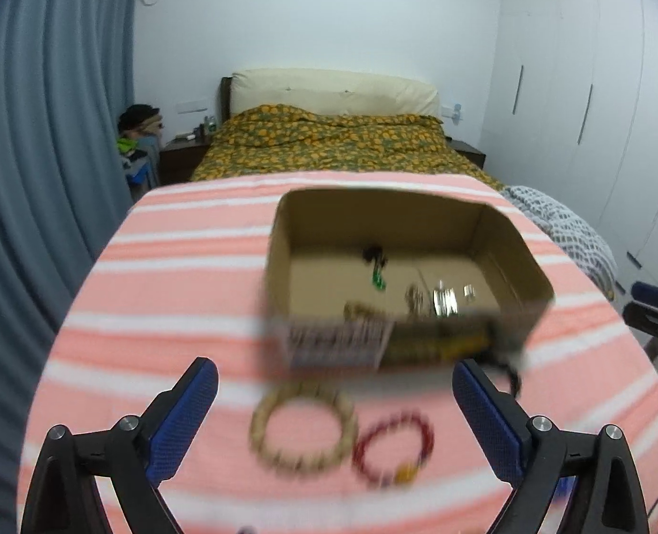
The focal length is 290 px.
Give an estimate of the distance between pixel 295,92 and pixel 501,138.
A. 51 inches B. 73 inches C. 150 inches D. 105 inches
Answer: B
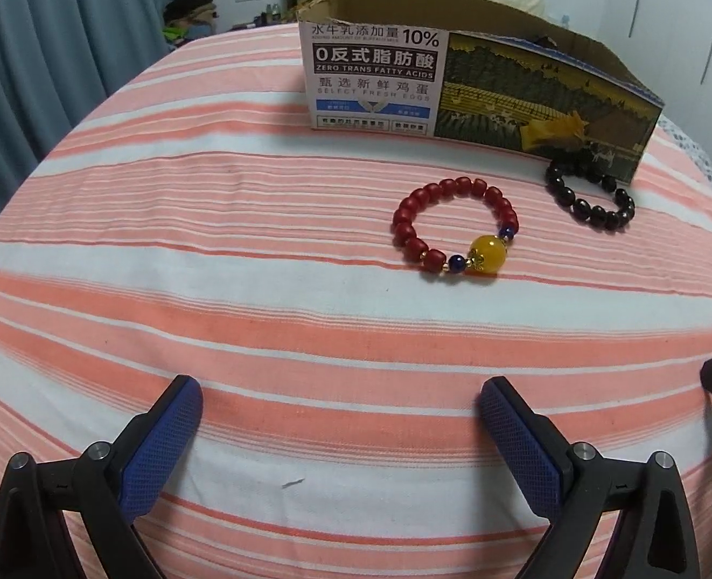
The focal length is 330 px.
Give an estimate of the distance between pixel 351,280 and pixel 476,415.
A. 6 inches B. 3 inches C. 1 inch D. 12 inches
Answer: B
